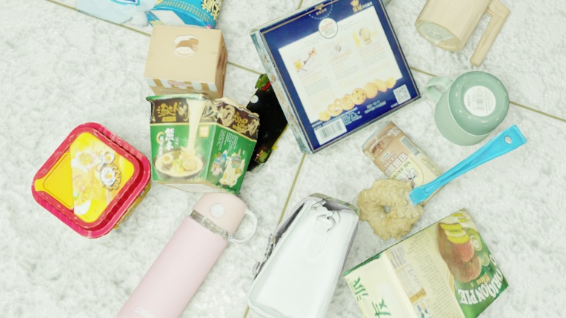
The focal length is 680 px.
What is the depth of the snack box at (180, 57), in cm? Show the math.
Edge pixels: (146, 61), (226, 61)
Real size across the view ≈ 11.0 cm
Apparent size = 226 - 146 = 80 px
Distance from the camera = focal length · real size / apparent size = 680 · 11.0 / 80 = 93.5 cm
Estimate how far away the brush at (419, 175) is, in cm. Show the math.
Edge pixels: (375, 233), (516, 125)
Real size across the view ≈ 22.0 cm
Apparent size = √((516 - 375)² + (233 - 125)²) = 178 px
Distance from the camera = focal length · real size / apparent size = 680 · 22.0 / 178 = 84.0 cm
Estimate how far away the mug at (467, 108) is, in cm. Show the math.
Edge pixels: (427, 93), (508, 93)
Real size across the view ≈ 10.9 cm
Apparent size = 508 - 427 = 81 px
Distance from the camera = focal length · real size / apparent size = 680 · 10.9 / 81 = 91.5 cm
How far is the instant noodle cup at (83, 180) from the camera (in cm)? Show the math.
Edge pixels: (125, 141), (62, 221)
Real size across the view ≈ 12.8 cm
Apparent size = √((125 - 62)² + (221 - 141)²) = 102 px
Distance from the camera = focal length · real size / apparent size = 680 · 12.8 / 102 = 85.3 cm
